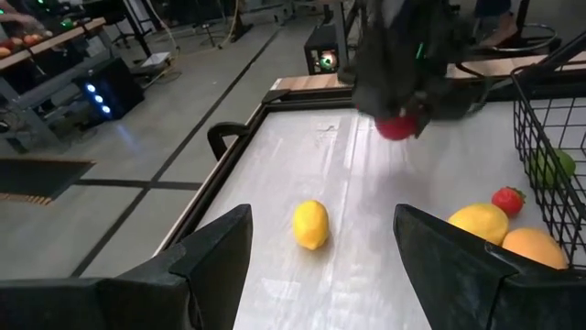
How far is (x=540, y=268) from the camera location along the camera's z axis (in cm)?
6.1

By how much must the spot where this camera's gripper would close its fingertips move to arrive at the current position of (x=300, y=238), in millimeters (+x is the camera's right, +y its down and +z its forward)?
(-4, 75, 284)

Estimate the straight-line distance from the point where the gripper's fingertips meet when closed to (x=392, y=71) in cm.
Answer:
23.1

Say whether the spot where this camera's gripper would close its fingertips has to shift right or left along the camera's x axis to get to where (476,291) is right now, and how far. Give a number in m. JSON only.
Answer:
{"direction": "right", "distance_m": 0.029}

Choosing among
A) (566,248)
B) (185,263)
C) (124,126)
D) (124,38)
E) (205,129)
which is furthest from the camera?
(124,38)

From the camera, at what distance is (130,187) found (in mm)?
2153

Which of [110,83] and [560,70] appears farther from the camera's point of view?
[110,83]

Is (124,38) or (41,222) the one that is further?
(124,38)

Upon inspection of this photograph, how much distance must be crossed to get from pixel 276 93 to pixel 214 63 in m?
3.477

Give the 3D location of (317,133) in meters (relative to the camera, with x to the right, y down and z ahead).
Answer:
(0.044, -0.072, 0.619)

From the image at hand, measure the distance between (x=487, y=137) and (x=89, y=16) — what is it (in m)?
4.135

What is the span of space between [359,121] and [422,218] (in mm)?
546

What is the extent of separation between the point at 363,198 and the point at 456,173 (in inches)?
5.83

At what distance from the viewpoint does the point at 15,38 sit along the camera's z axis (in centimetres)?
263.8

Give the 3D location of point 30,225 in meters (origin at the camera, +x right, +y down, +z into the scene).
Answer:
(-1.859, 0.406, 2.053)

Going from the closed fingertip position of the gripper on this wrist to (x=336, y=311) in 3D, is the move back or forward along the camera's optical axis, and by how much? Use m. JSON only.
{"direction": "forward", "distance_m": 0.230}

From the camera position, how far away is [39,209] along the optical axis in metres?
2.187

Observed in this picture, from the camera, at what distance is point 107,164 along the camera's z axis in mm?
2489

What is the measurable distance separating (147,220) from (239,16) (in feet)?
13.430

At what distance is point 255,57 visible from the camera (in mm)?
3728

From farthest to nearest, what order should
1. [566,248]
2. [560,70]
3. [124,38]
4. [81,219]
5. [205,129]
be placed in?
1. [124,38]
2. [205,129]
3. [81,219]
4. [560,70]
5. [566,248]

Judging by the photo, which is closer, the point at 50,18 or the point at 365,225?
the point at 365,225

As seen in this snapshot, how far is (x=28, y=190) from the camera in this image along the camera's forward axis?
243.2 cm

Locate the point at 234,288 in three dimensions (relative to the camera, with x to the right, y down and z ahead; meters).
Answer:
(-0.018, 0.035, 0.086)

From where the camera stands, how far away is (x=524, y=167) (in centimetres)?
43.3

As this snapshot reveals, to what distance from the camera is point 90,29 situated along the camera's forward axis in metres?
3.078

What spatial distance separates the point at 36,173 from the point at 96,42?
5.534 feet
